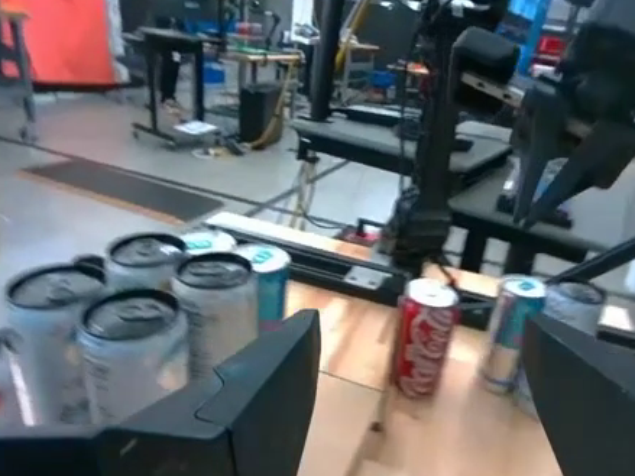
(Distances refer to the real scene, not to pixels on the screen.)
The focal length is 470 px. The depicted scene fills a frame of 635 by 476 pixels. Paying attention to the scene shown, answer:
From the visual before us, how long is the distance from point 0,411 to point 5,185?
3.53m

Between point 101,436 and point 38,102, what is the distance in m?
6.07

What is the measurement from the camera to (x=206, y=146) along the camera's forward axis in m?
4.44

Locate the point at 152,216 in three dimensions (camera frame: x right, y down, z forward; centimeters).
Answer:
(-99.4, -13.1, 301.8)

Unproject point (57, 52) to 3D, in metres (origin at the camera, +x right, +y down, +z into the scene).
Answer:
(-2.487, -1.786, 4.895)

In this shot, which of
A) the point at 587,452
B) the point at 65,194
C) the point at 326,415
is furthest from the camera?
the point at 65,194

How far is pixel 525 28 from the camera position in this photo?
3.649 feet

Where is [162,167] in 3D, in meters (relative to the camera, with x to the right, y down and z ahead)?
(-1.195, -0.553, 3.867)

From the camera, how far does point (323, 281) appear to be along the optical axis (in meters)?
0.72

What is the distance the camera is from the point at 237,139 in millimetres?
4545

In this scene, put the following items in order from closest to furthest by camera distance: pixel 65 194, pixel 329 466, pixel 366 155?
pixel 329 466
pixel 366 155
pixel 65 194

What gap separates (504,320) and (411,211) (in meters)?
0.19

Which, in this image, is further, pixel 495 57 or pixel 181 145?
pixel 181 145

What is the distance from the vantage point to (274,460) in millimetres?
75

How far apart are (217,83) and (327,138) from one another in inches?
168.59

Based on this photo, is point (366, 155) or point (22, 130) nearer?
point (366, 155)

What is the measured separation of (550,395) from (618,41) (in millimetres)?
225

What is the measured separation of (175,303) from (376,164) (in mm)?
820

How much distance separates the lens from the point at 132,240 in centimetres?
37.8

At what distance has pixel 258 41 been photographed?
4.67 metres

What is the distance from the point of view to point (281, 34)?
4838 millimetres

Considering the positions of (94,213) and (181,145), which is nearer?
(94,213)

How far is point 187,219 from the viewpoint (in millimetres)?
3009
